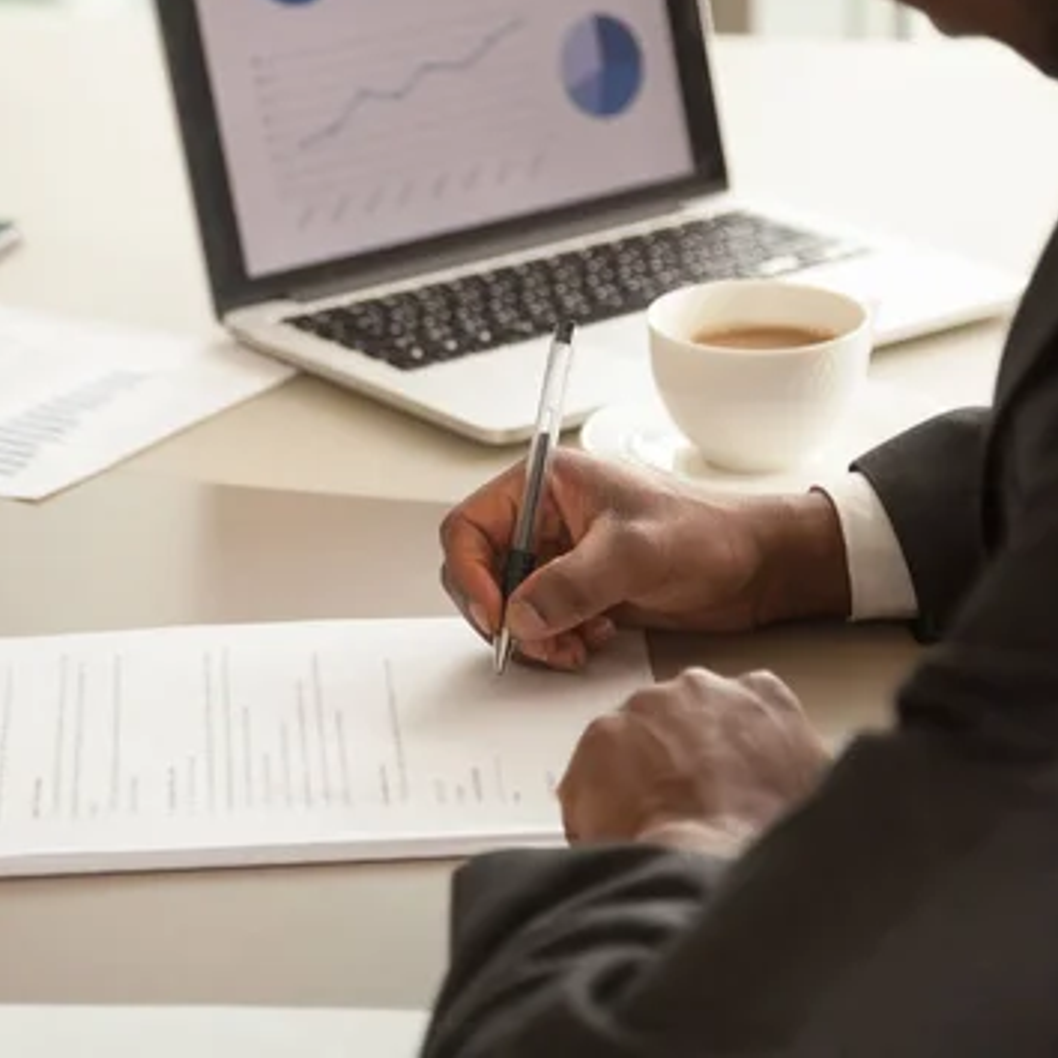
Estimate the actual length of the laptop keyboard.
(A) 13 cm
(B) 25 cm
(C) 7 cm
(B) 25 cm
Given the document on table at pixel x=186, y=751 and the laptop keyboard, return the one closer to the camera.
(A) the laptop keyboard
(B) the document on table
(B) the document on table
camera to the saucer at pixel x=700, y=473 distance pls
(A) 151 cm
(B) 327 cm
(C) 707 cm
(A) 151 cm
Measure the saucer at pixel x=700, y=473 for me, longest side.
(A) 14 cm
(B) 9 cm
(A) 14 cm
